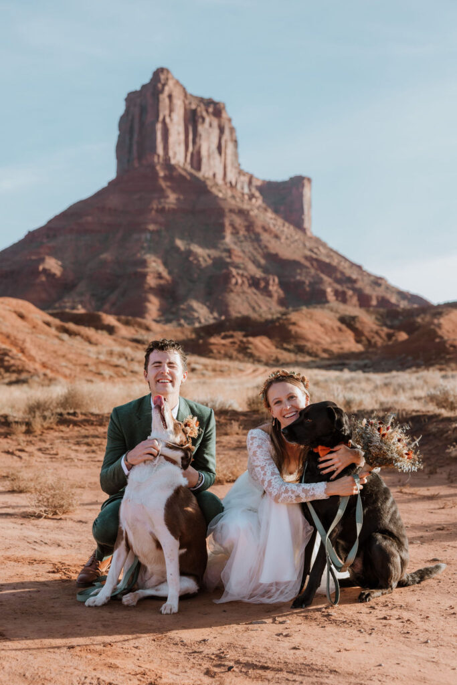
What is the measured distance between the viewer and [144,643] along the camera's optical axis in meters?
3.51

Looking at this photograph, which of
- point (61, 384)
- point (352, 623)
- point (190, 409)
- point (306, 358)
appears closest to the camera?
point (352, 623)

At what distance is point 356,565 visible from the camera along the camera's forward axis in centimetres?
442

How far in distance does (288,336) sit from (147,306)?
28487mm

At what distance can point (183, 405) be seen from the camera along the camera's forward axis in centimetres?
468

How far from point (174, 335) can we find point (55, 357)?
2786 cm

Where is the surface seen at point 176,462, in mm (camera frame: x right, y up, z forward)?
(-349, -814, 4066)

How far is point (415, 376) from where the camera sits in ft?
88.5

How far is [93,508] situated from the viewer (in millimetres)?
7965

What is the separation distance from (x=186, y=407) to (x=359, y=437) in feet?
4.46

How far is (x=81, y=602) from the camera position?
436 centimetres

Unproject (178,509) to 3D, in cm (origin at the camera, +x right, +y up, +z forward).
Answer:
(-34, -114, 410)

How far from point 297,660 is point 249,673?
297 mm

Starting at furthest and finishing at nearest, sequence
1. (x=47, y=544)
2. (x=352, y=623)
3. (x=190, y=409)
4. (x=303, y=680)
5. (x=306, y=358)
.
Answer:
(x=306, y=358) → (x=47, y=544) → (x=190, y=409) → (x=352, y=623) → (x=303, y=680)

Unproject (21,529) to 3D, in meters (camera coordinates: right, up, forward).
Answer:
(-2.26, -2.03, 6.52)

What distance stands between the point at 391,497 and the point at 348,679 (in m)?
1.69

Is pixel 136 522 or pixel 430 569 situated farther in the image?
pixel 430 569

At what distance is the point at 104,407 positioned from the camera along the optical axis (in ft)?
49.2

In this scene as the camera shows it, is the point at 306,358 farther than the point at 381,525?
Yes

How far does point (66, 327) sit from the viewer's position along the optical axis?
141ft

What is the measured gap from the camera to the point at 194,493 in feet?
15.3

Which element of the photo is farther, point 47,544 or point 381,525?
point 47,544

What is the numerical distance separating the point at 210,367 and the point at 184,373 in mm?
30482
